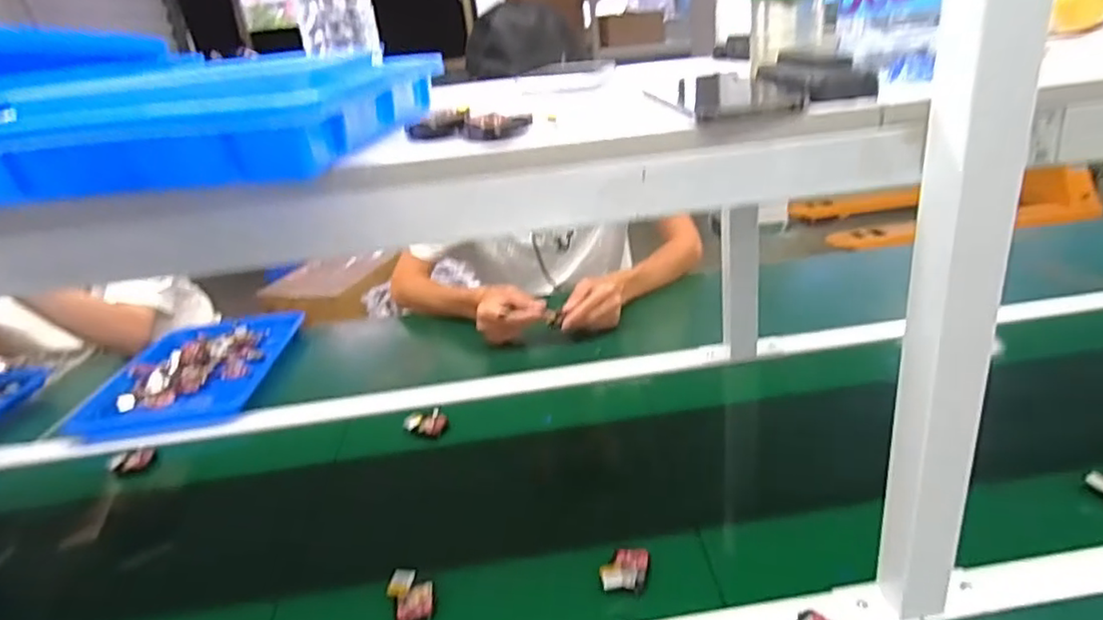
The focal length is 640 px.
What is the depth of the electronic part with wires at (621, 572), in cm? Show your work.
Edge pixels: (599, 570), (649, 570)
Physical size ~ 4.7 cm
Apparent size = 649 - 599 = 50 px
Depth = focal length * physical size / apparent size = 640 * 4.7 / 50 = 60.2 cm
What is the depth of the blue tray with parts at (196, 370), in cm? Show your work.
Edge pixels: (60, 432), (303, 317)
Physical size ~ 43.7 cm
Apparent size = sqrt((303 - 60)**2 + (432 - 317)**2) = 269 px
Depth = focal length * physical size / apparent size = 640 * 43.7 / 269 = 104.0 cm
